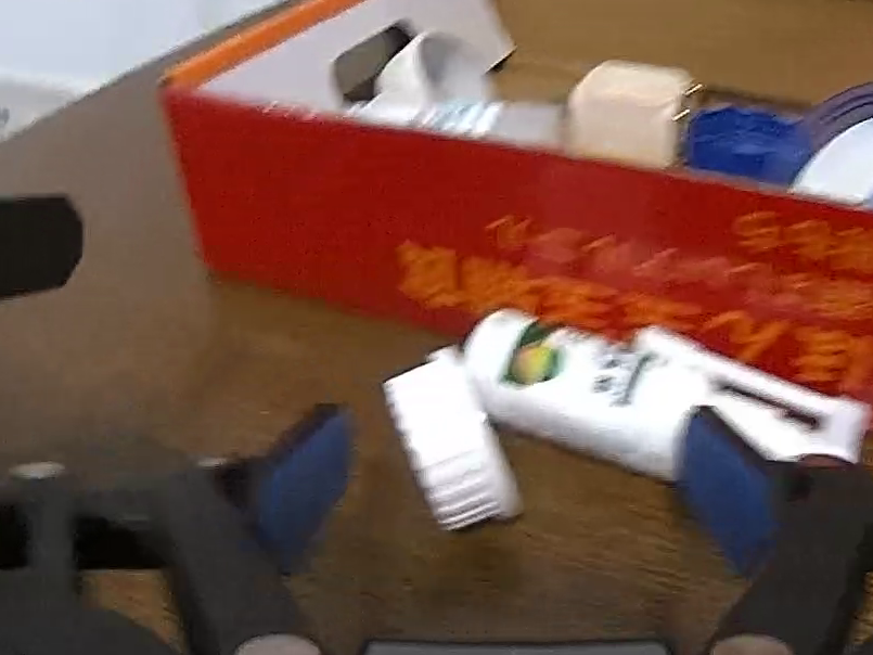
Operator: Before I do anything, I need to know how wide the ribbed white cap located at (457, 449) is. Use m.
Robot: 0.019 metres
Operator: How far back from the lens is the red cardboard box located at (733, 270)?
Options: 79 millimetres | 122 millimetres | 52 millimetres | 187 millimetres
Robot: 187 millimetres
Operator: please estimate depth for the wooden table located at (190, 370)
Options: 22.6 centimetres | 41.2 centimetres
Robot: 22.6 centimetres
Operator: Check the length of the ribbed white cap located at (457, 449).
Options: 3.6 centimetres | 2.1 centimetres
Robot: 3.6 centimetres
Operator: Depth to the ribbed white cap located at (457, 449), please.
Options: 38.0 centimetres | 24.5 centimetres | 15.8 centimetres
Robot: 15.8 centimetres
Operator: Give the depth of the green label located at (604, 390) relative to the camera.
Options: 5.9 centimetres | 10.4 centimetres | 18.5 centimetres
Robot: 18.5 centimetres
